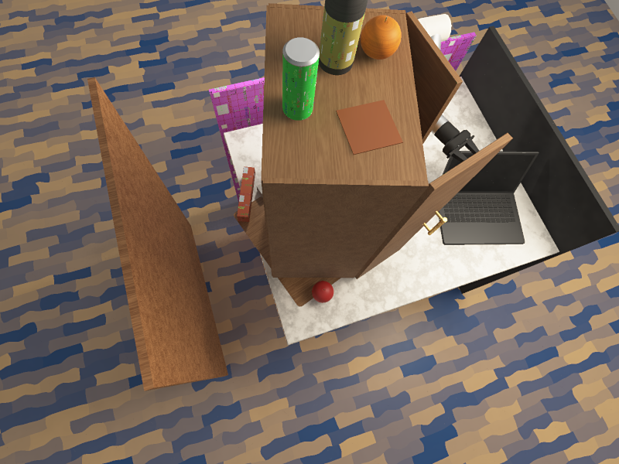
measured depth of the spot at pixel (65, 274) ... 6.6 feet
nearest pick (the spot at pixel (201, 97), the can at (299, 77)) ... the can at (299, 77)
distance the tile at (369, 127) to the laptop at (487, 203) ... 3.1 feet
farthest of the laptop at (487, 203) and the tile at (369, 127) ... the laptop
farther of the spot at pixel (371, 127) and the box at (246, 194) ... the box at (246, 194)
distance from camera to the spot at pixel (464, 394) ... 6.4 feet
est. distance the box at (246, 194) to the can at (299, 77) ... 2.6 feet
